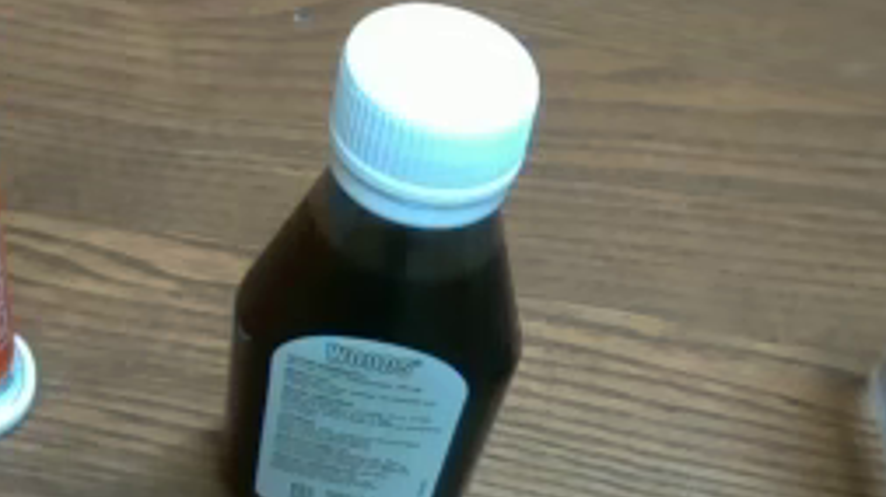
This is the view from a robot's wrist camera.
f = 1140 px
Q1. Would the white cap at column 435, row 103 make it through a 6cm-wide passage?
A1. Yes.

